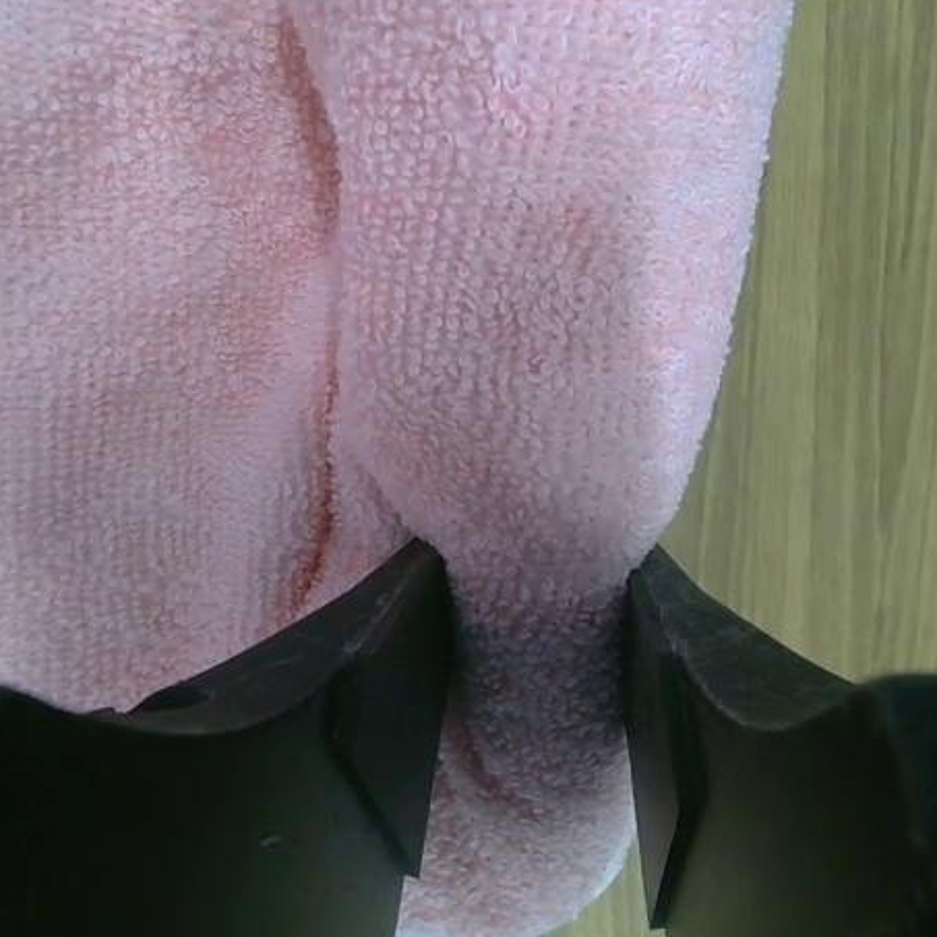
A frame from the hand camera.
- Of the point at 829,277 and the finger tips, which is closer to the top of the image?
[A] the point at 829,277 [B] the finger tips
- A
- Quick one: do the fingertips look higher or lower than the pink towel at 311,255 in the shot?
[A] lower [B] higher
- A
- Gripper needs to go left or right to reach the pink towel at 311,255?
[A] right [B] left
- B
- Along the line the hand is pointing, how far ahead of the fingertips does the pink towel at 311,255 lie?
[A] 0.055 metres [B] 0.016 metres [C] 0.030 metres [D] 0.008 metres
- C
